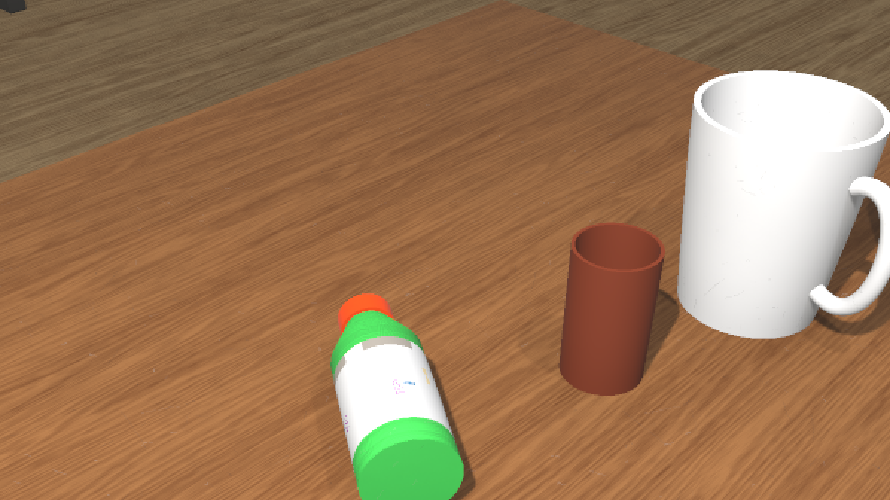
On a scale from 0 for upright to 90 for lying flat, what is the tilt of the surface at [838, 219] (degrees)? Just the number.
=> 5
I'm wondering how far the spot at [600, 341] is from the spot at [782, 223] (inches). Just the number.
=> 4.4
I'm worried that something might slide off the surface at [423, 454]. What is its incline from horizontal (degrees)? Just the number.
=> 90
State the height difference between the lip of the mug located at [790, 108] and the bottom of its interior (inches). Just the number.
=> 4.6
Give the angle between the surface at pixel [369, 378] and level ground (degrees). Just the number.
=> 25
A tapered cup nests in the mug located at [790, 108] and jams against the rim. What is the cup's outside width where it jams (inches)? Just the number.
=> 3.6
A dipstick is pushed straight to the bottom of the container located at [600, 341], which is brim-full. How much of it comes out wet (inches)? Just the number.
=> 2.9
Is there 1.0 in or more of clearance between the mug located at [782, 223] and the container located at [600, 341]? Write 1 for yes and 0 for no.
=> 1
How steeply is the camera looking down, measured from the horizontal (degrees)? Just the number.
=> 32
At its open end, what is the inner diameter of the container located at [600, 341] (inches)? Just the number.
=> 1.7
